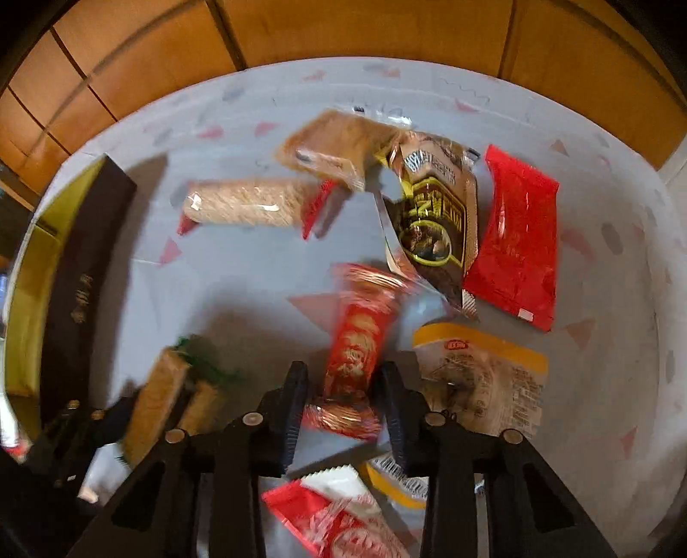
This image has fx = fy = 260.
Of pixel (316, 462) and pixel (370, 153), the lower depth value goes to pixel (316, 462).
Measured point to point, pixel (304, 312) and pixel (556, 261) are 0.15 meters apart.
Pixel (270, 347) lies at roughly 0.13 meters from the camera.
Of pixel (304, 312) and pixel (212, 392), the one nearer the lens is pixel (212, 392).
In this image, the depth of pixel (386, 274) is roughly 0.13 meters.
From where the picture was taken, pixel (556, 261) is about 0.12 meters away.
The Euclidean distance from pixel (386, 274) to pixel (370, 153) measures 0.08 meters.
